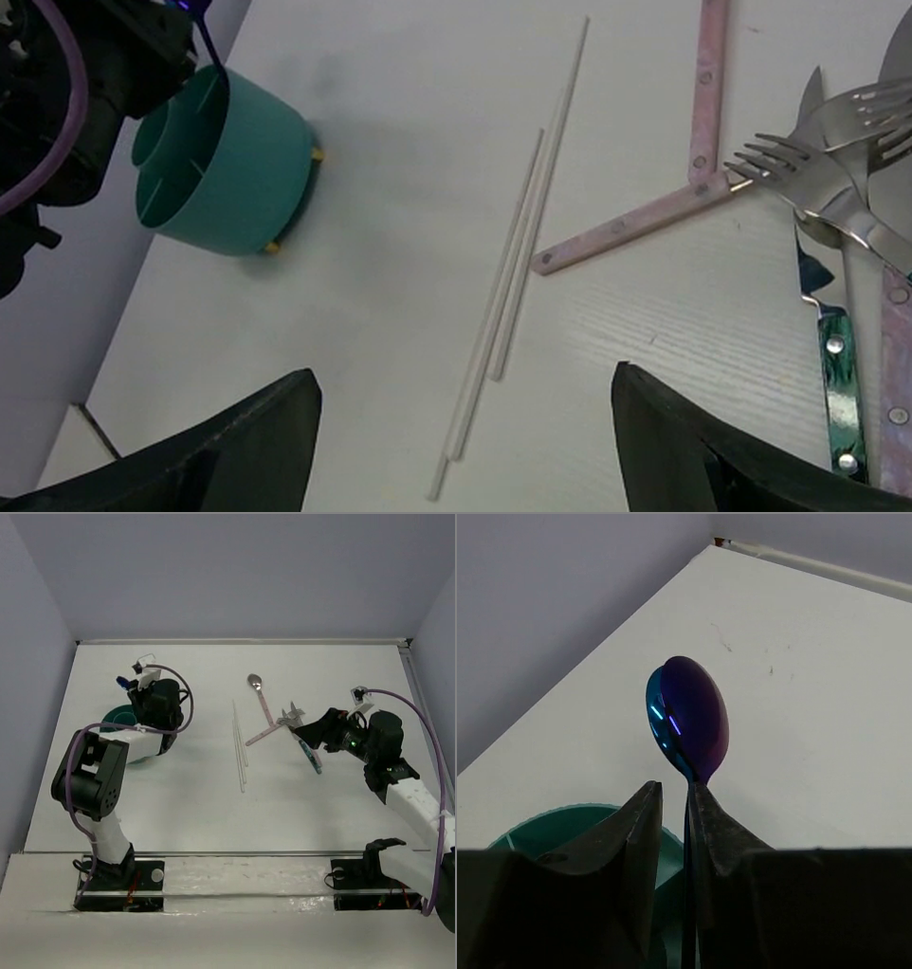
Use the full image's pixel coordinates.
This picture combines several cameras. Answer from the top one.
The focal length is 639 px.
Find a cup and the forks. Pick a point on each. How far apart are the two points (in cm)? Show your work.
Cup: at (229, 164), depth ≈ 46.9 cm
Forks: at (813, 185), depth ≈ 26.2 cm
Offset across the image ≈ 33.0 cm
Depth offset = 46.9 - 26.2 = 20.7 cm
Total distance = √(offset across the image² + depth offset²) = √(33.0² + 20.7²) = 39.0 cm
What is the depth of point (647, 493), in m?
0.12
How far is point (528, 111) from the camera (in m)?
0.41
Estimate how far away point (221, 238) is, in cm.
50.9
